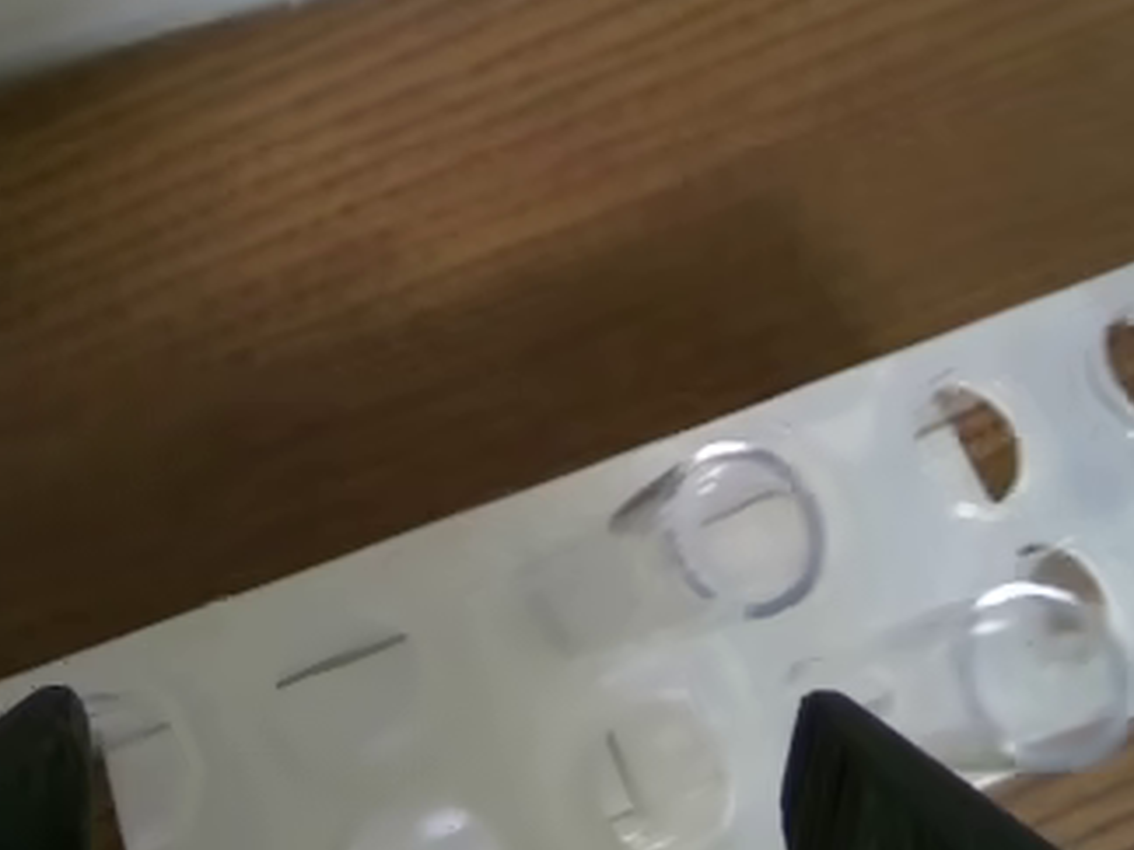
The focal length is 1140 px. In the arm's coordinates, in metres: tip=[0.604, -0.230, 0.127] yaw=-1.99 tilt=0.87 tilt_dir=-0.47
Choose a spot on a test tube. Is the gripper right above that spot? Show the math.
Test tube: pixel (995, 676)
Going straight down, the gripper lands at: (415, 777)
Error right in the image ≈ 0.072 m
Error up in the image ≈ 0.015 m
Image right, in the arm's axes = (cos(yaw), sin(yaw)) = (cos(-1.99), sin(-1.99)) = (-0.407, -0.913)
Image up, in the arm's axes = (-sin(yaw), cos(yaw)) = (0.913, -0.407)
Move = error right · image right + error up · image up = 0.072 · (-0.407, -0.913) + 0.015 · (0.913, -0.407) = (-0.016, -0.072) m
Target = tip + move = (0.604, -0.230) + (-0.016, -0.072) = (0.588, -0.302) m
Distance to move = √((-0.016)² + (-0.072)²) = 0.074 m
Lined up (within 0.02 m)? 0.074 ≥ 0.02, so no
